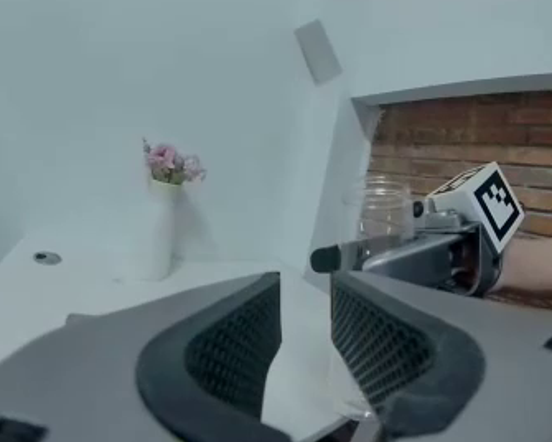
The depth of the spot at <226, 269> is 30.8 in.
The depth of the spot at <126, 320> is 3.1 in.
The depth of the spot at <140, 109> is 22.9 in.
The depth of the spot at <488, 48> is 15.8 in.
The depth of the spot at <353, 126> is 32.3 in.
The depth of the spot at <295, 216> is 35.1 in.
